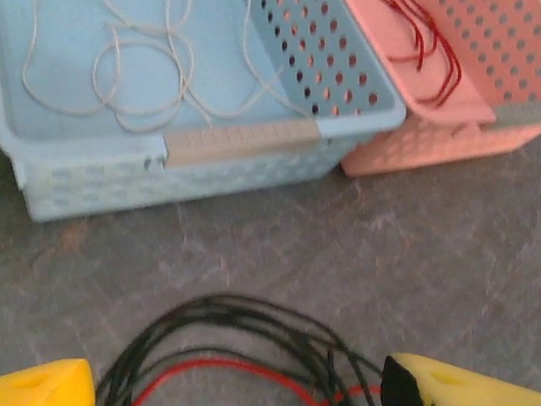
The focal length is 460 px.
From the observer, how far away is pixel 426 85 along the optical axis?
423mm

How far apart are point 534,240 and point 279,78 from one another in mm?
240

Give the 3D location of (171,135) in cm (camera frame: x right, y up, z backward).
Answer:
(-4.3, 2.9, -19.5)

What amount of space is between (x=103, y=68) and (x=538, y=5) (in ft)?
1.160

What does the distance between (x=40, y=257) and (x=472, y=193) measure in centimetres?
32.1

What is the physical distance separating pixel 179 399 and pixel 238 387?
32mm

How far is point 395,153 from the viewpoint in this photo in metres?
0.320

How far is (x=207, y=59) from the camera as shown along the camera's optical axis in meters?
0.338

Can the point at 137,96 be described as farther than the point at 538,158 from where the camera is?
No

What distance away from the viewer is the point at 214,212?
283 millimetres

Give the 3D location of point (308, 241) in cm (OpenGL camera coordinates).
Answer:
(2.4, -2.5, -29.9)

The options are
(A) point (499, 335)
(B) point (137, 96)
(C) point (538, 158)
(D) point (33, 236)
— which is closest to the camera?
(D) point (33, 236)

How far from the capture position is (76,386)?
8.3 centimetres

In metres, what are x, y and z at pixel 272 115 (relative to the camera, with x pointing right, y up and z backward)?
(0.001, 0.063, -0.335)

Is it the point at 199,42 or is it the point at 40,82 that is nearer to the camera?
the point at 40,82

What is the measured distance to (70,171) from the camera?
19.6 cm

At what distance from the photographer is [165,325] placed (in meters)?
0.237

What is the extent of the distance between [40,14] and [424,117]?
10.08 inches

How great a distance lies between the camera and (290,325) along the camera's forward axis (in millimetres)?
264

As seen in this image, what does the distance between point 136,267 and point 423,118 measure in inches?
7.05

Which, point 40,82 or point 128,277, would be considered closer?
point 128,277

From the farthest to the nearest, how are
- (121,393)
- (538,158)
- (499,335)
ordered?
1. (538,158)
2. (499,335)
3. (121,393)

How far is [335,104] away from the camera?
0.307 meters
